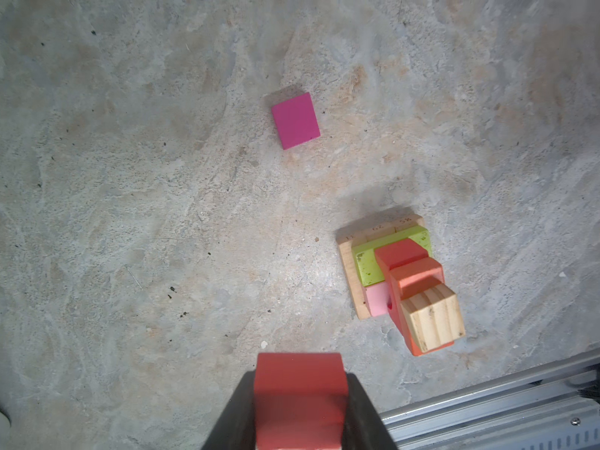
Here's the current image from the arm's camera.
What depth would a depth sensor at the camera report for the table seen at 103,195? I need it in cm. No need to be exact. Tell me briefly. Close to 21 cm.
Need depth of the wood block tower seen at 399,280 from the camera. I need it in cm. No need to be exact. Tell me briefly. I'd say 16 cm.
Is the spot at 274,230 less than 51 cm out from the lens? yep
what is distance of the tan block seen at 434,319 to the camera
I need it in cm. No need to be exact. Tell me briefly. It's 15 cm away.
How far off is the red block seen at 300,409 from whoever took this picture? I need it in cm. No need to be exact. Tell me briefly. 7 cm or so.
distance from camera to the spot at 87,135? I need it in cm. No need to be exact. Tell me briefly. I'd say 20 cm.
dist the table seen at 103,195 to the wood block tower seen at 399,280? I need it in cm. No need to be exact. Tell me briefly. Roughly 24 cm in a straight line.
